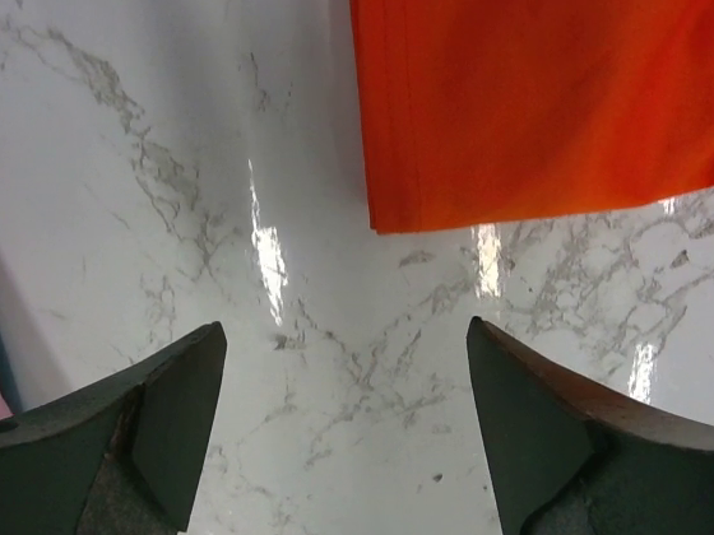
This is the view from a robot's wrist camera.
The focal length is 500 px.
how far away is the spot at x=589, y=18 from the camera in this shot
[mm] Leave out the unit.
135

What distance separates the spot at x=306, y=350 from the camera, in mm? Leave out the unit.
211

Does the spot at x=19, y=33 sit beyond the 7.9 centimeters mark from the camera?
yep

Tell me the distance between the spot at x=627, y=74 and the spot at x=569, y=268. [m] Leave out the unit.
0.08

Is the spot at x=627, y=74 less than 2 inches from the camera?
nope

